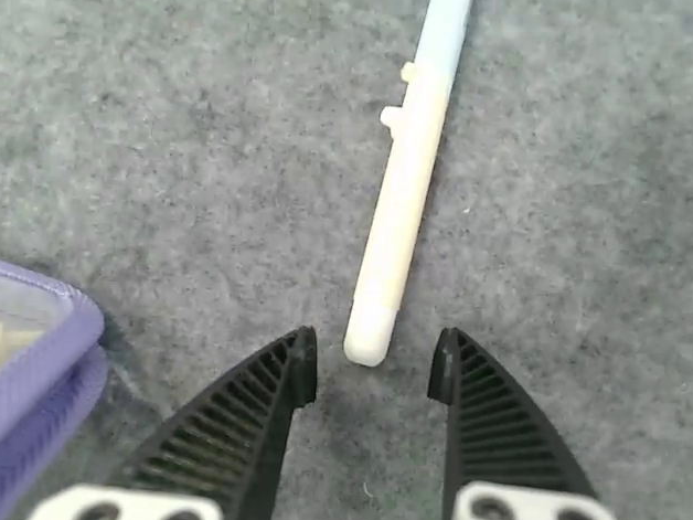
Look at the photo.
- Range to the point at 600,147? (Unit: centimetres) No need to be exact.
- 14 centimetres.
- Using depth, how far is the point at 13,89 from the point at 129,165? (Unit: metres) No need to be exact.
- 0.04 metres.
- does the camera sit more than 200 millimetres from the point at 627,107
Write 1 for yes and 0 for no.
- 0
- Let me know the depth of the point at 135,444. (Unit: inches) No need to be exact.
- 5 inches.
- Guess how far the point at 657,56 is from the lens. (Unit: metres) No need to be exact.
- 0.14 metres.
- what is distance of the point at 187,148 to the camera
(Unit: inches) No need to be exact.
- 6 inches.
